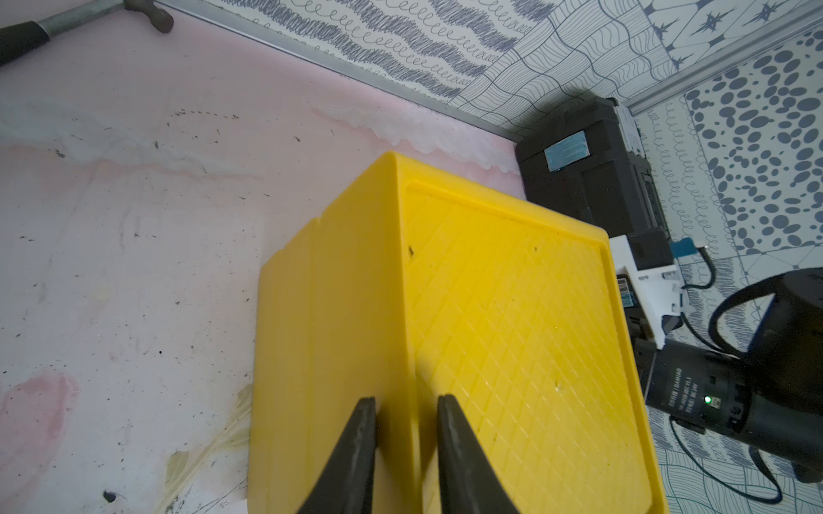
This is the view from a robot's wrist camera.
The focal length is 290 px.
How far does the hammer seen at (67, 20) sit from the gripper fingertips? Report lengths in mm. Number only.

373

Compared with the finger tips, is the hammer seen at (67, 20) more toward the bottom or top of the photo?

top

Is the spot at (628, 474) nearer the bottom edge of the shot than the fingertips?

yes

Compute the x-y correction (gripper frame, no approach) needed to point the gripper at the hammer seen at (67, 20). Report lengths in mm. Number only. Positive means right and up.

[-269, 140]

